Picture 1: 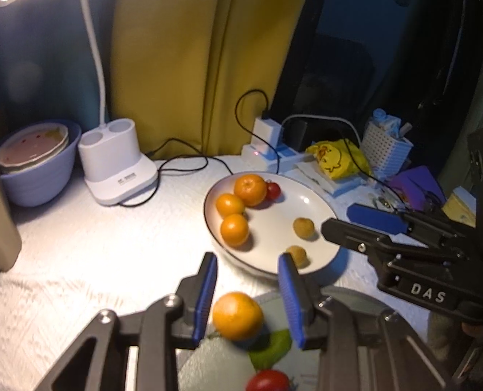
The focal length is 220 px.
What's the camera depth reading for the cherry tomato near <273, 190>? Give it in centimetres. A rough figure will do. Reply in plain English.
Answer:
The depth is 32 cm.
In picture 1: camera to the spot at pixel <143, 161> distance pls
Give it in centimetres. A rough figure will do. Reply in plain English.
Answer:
32 cm or so.
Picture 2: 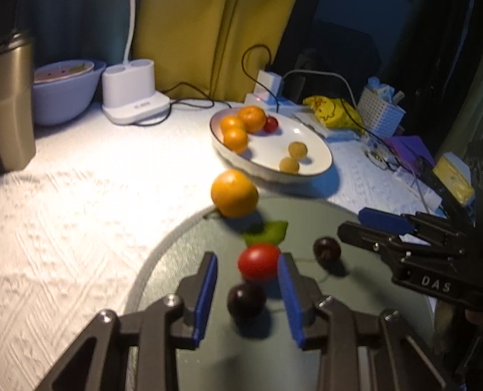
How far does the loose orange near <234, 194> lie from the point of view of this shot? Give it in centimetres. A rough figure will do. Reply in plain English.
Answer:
18 cm, roughly.
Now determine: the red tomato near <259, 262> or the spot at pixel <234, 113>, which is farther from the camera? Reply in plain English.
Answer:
The spot at pixel <234, 113>.
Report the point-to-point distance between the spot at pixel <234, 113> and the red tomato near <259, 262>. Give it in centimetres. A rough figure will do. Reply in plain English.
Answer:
26 cm or so.
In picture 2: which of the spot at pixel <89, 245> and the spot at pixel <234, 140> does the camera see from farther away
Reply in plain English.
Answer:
That's the spot at pixel <234, 140>.
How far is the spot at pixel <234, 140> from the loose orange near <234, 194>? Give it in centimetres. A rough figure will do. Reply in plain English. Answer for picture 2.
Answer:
About 11 cm.
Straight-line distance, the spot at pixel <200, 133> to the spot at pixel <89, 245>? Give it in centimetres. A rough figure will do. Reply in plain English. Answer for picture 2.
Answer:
Looks like 22 cm.
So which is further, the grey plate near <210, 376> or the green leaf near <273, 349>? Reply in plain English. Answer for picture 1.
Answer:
The green leaf, it's more distant.
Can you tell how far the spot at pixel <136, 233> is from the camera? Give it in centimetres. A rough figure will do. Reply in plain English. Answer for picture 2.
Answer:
I'd estimate 17 cm.
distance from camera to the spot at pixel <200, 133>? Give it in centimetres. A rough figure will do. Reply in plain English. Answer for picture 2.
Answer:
It's 32 cm away.
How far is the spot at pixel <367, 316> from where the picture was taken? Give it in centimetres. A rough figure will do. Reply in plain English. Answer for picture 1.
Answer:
Somewhere near 7 cm.
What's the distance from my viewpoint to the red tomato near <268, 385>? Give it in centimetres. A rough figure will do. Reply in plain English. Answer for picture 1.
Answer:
I'd estimate 12 cm.
